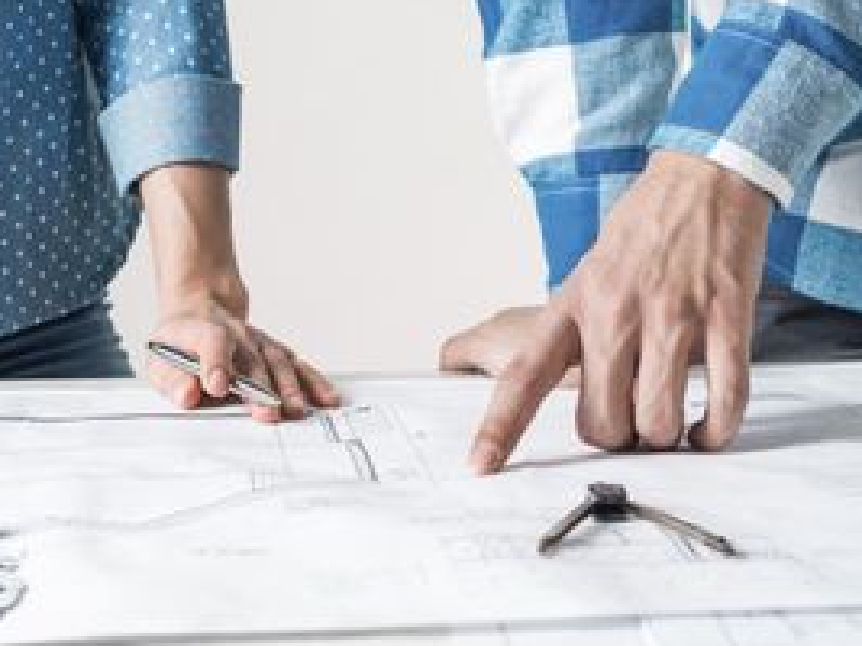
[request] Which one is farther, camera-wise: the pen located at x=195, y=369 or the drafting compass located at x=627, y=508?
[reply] the pen
